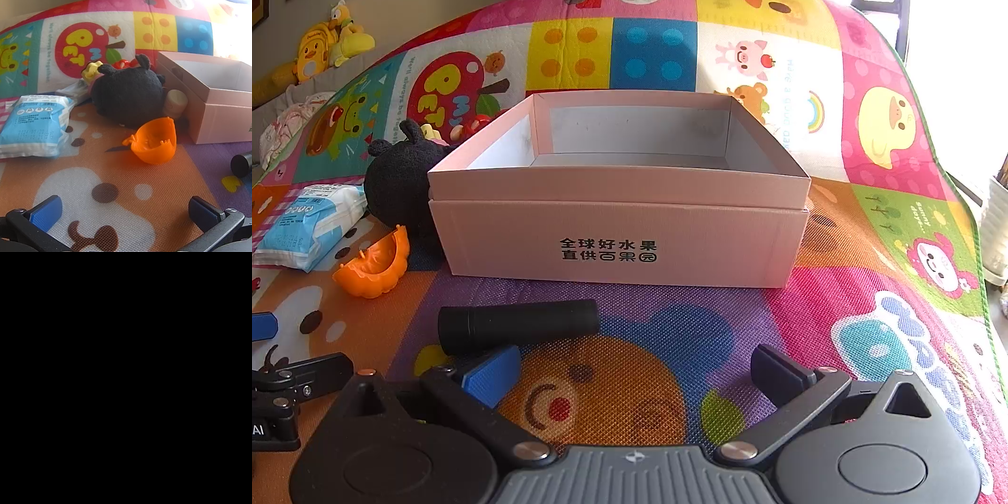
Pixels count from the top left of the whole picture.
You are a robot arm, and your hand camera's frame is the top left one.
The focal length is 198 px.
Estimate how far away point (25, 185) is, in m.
0.170
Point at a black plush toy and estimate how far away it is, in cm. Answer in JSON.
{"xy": [128, 95], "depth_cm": 21.3}
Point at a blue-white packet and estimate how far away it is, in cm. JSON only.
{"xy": [32, 127], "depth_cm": 17.8}
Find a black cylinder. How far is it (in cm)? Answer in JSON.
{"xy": [251, 160], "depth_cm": 16.4}
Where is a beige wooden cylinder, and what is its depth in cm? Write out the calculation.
Pixel: (176, 103)
Edges: (164, 100), (186, 108)
Span in the image = √((186 - 164)² + (108 - 100)²) = 23 px
Physical span ≈ 2.6 cm
Depth = focal length × physical span / span in the image = 198 × 2.6 / 23 = 22.4 cm
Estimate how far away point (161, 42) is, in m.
0.384
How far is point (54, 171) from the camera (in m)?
0.185
